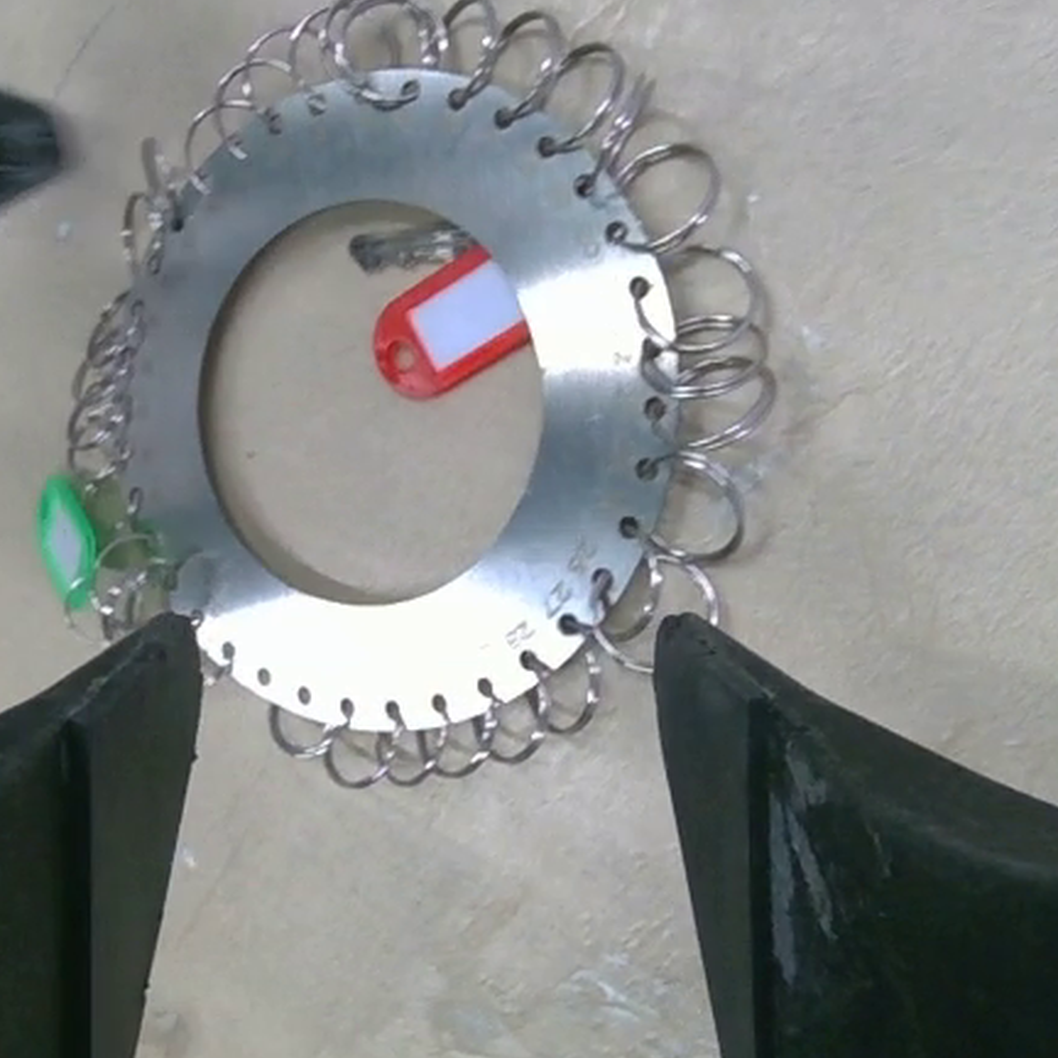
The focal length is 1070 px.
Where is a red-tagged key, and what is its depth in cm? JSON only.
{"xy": [451, 326], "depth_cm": 21.9}
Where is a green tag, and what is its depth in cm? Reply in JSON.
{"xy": [62, 515], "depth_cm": 26.9}
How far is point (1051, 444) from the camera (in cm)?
17.2
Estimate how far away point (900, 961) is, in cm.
7.3
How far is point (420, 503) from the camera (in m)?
0.23
